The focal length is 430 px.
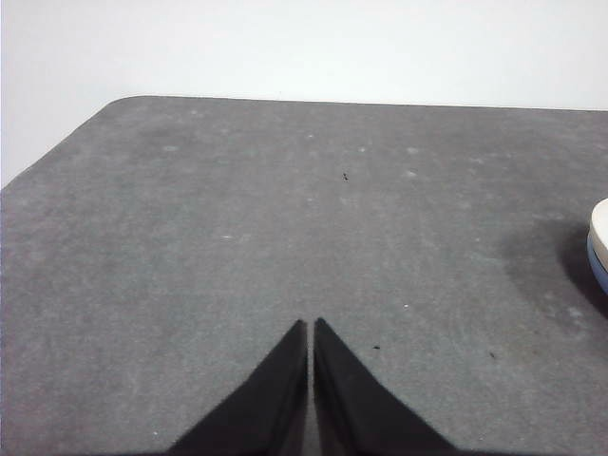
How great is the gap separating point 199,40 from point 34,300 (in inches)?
18.71

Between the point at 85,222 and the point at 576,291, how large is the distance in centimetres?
40.2

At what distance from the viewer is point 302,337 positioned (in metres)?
0.109

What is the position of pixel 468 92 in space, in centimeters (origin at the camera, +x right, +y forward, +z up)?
(25.1, 69.1, 21.7)

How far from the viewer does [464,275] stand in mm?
338

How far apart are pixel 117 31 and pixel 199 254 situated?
46.0 centimetres

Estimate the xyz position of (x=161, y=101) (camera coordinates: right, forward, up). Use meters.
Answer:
(-0.229, 0.665, 0.196)

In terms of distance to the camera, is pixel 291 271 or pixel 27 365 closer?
pixel 27 365

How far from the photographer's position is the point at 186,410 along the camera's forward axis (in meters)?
0.231

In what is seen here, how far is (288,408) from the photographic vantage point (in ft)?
0.280

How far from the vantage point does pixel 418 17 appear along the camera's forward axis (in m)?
0.629

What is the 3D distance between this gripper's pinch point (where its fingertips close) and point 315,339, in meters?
0.010

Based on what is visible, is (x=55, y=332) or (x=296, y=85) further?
(x=296, y=85)

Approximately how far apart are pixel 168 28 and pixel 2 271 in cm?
44.8

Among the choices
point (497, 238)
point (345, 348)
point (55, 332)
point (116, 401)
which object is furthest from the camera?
point (497, 238)

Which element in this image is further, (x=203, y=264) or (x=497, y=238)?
(x=497, y=238)

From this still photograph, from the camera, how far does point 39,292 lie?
0.301 metres

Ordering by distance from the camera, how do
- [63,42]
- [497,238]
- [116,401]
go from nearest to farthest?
[116,401] → [497,238] → [63,42]

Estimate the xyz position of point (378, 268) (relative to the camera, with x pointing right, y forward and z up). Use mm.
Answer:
(53, 340, -31)

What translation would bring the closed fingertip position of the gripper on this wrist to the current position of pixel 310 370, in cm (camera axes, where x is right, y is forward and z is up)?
(-0.2, 13.3, -5.4)

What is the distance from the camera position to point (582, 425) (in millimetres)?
233

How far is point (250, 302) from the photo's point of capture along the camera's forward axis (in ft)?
0.989

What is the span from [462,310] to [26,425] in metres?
0.269

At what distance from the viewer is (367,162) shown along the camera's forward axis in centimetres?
50.6

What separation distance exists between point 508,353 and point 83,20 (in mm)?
682

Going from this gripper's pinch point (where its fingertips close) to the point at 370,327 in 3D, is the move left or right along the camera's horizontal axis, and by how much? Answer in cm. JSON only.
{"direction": "right", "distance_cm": 3.9}

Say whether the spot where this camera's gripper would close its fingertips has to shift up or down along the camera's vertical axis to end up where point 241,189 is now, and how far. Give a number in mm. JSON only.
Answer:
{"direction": "up", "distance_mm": 69}
